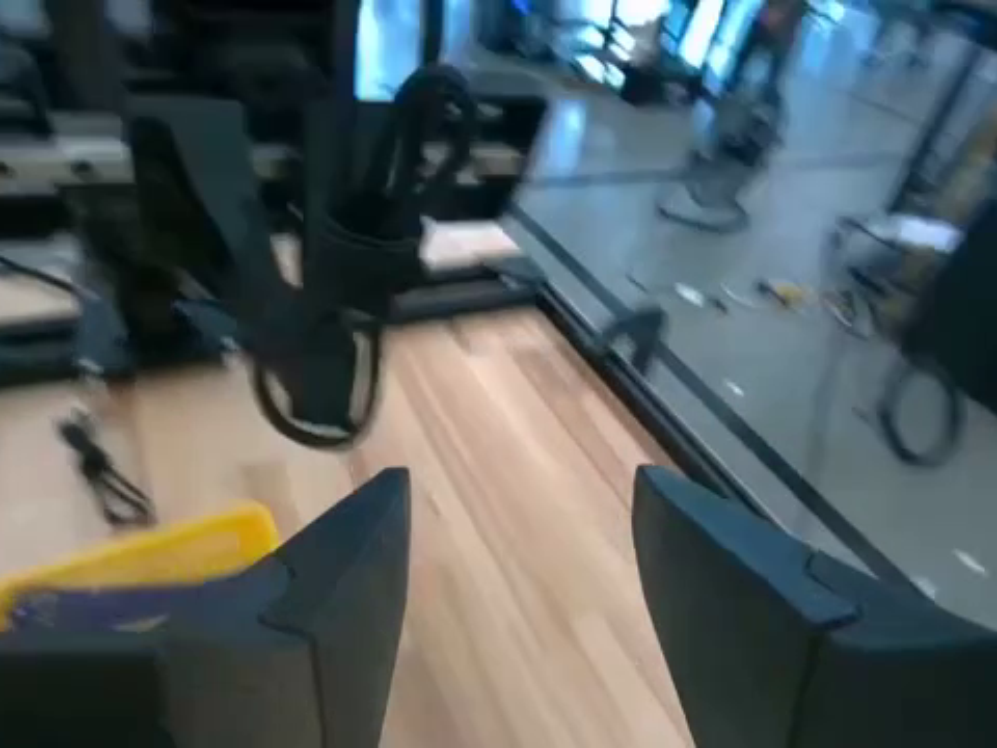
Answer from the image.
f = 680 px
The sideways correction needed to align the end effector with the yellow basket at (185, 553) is 17.1 centimetres to the left.
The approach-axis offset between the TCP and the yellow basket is 22.8 centimetres.
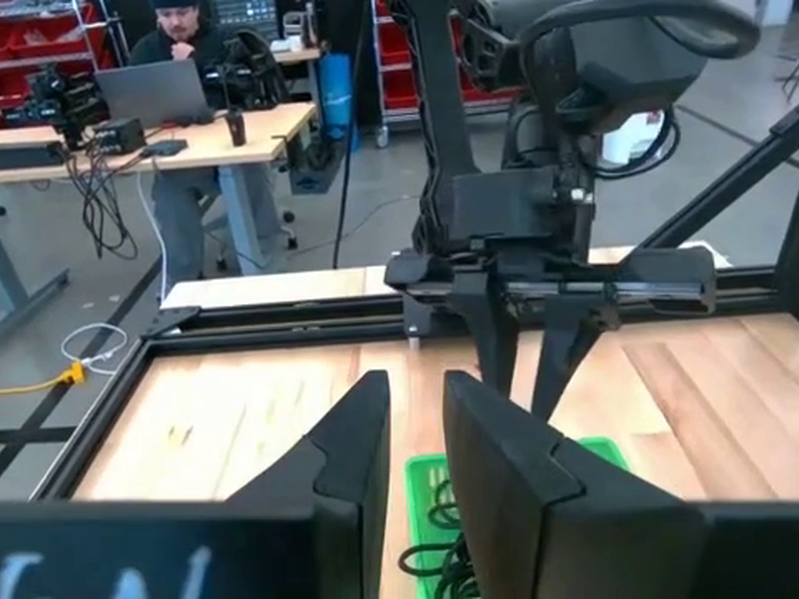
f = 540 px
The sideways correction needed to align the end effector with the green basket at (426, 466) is 3.0 centimetres to the right.
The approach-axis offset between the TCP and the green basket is 23.2 centimetres.
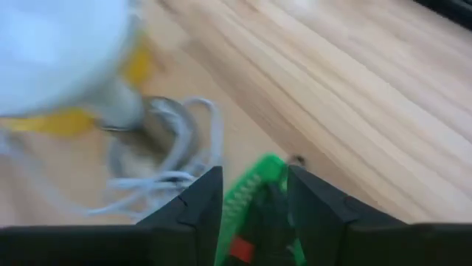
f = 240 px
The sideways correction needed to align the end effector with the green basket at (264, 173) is 1.2 centimetres to the right.
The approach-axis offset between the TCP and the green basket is 6.7 centimetres.
